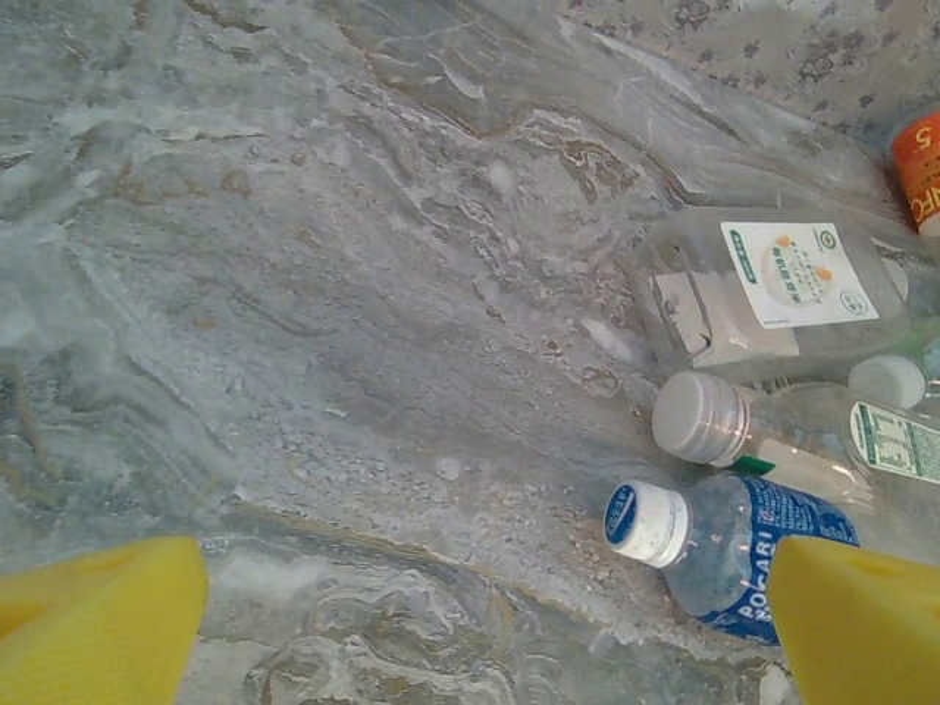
how far between the white label located at (801, 282) and the white cap located at (648, 514)
Report lengths in centimetres. Reply in plain English. Around 16.3cm, point to point.
Seen from the camera, which is farther off, the white label located at (801, 282) or the white cap located at (648, 514)? Reply in plain English. The more distant is the white label.
will need to grip the white cap located at (648, 514), how wide is it
Report lengths in centimetres. Reply in plain English. The white cap located at (648, 514): about 3.3cm.
